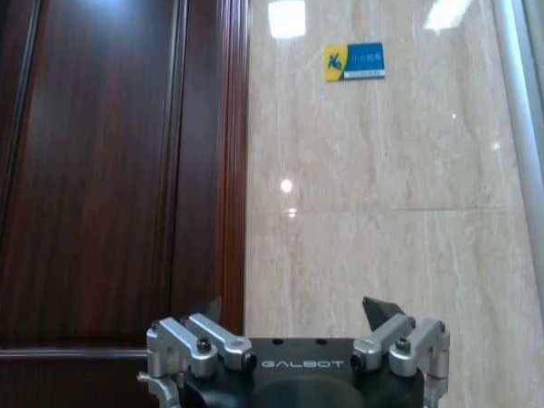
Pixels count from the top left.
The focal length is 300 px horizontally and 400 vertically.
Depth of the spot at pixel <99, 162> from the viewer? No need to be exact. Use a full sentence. Measured from the camera, the spot at pixel <99, 162> is 27 in away.
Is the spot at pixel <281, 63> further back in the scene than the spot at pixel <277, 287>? Yes.
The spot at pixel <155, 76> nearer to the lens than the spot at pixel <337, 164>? No.
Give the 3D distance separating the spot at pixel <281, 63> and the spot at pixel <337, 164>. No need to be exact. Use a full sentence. The segment joining the spot at pixel <281, 63> and the spot at pixel <337, 164> has a length of 8 in.
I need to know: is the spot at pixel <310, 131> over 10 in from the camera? Yes.
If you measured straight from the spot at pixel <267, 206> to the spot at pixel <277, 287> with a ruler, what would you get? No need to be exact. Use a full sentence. The distance of the spot at pixel <267, 206> from the spot at pixel <277, 287> is about 4 in.
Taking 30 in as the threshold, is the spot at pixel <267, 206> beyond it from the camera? No.
